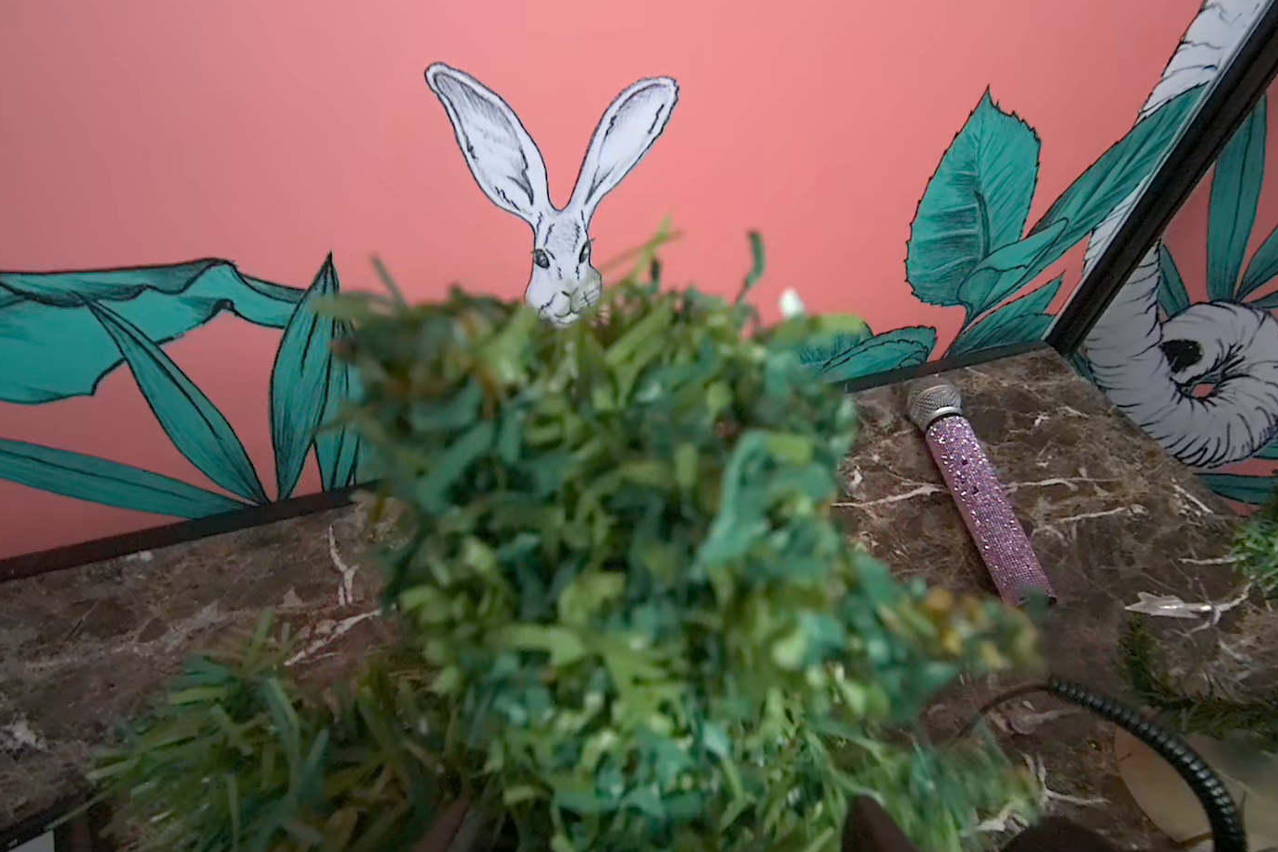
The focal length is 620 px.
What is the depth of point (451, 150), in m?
0.397
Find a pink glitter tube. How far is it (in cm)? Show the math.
Position in the image: (936, 410)
Endpoints: (925, 386), (1027, 599)
Span in pixels = √((1027 − 925)² + (599 − 386)²) = 236 px
Physical span ≈ 21.6 cm
Depth = focal length × physical span / span in pixels = 620 × 21.6 / 236 = 56.7 cm
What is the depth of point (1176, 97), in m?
0.616
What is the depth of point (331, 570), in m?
0.470
